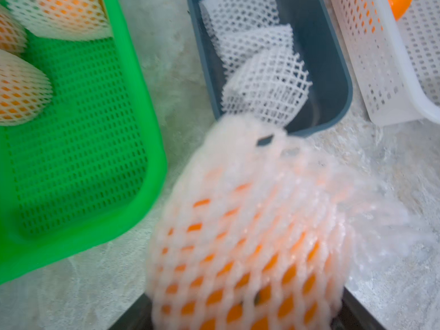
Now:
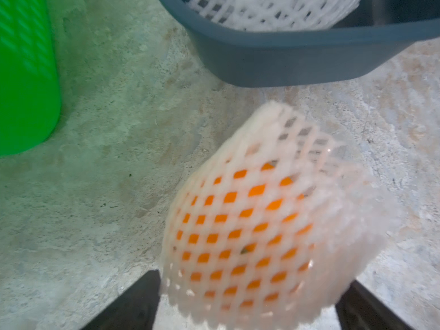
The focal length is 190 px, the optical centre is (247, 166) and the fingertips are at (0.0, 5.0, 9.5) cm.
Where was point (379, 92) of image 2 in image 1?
[322, 140]
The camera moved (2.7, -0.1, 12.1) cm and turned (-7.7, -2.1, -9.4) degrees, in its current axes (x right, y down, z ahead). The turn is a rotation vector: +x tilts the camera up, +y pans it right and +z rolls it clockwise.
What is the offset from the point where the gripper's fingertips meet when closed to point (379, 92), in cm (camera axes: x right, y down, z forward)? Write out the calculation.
Match in image 1: (322, 140)
Lens distortion: small
Without the rotation = (322, 140) rotated by (7.7, 2.1, 9.4) degrees = (338, 127)
Shift in x = 338 - 379 = -41 px
Pixels from centre = 338 - 247 = 91 px
Depth = (focal length · move right - pixels from centre · move ahead) / shift = (190 · 2.7 - 91 · 12.1) / (-41) = (513 - 1101.1) / (-41) = -588.1 / (-41) = 14.3 cm
Right of the camera ≈ 10.0 cm
Down from the camera ≈ -5.2 cm
Offset = (right, down, depth) - fingertips = (10.0, -5.2, 14.3) - (0.0, 5.0, 9.5) = (10.0, -10.2, 4.8) cm
Would closing now pinch that exact spot? no
